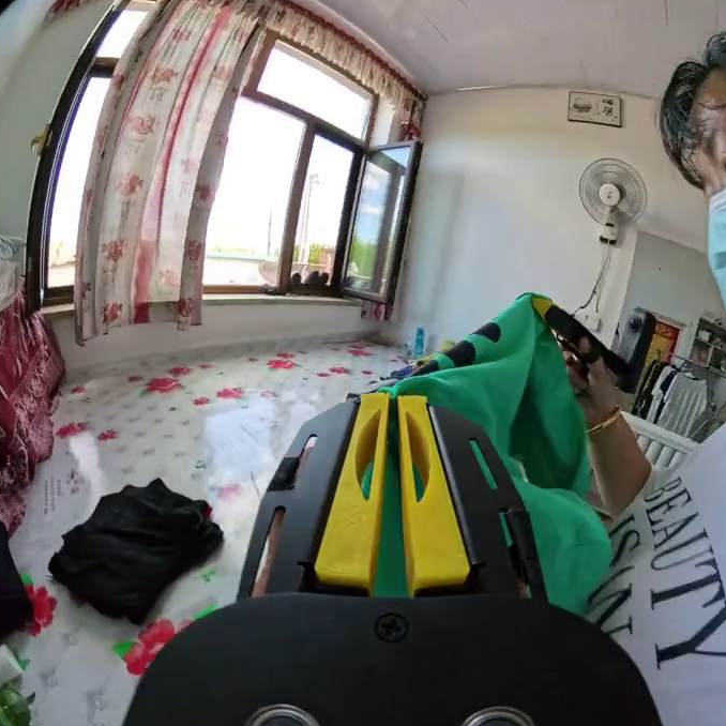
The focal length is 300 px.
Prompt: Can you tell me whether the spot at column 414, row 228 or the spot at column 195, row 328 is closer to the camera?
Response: the spot at column 195, row 328

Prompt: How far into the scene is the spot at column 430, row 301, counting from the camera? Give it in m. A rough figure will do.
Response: 2.9 m

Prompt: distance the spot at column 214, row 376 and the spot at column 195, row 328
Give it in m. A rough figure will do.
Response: 0.5 m

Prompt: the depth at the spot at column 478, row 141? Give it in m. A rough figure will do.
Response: 2.3 m

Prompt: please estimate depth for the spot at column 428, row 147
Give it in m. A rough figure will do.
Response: 2.7 m

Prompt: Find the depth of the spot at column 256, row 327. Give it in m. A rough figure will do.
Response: 2.3 m

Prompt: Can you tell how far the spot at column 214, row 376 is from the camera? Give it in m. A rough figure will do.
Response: 1.7 m

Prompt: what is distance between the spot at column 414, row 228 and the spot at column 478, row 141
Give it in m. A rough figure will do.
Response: 1.1 m

